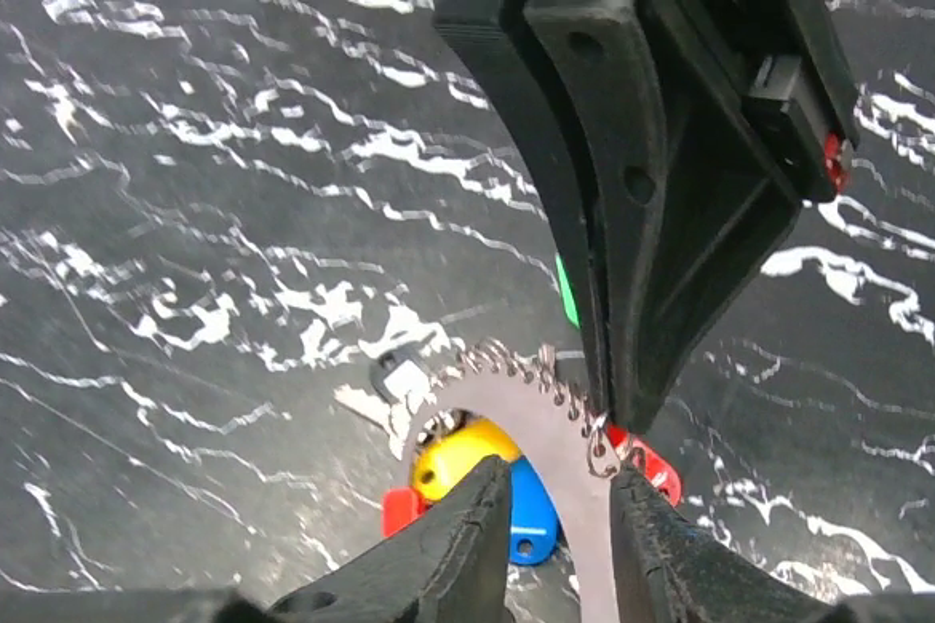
- the yellow key left-right relation to gripper: Left
- the yellow key forward separation from the fingertips along the gripper's pointing direction: 60 millimetres
